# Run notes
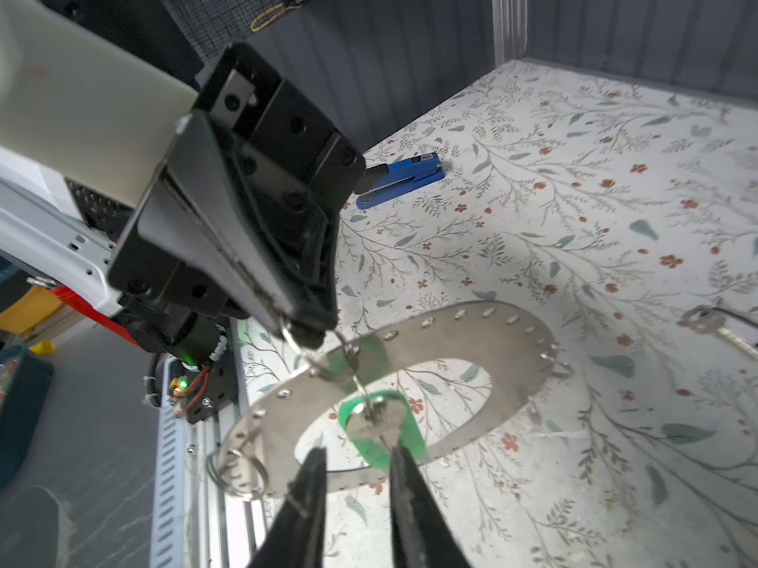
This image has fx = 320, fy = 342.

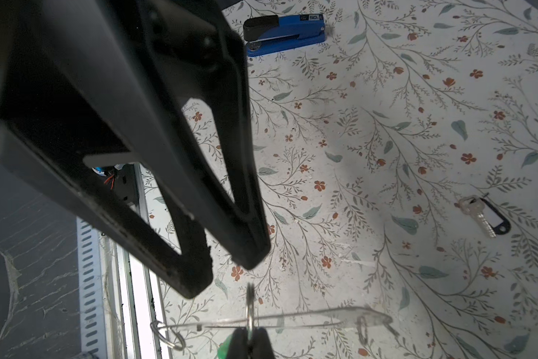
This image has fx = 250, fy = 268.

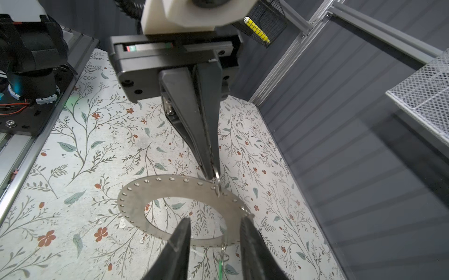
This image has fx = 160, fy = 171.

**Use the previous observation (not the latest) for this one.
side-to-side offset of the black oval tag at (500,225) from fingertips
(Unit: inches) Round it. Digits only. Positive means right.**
+12

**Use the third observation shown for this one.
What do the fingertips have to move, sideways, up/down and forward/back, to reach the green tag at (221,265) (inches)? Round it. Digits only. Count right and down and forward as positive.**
+0, +10, +4

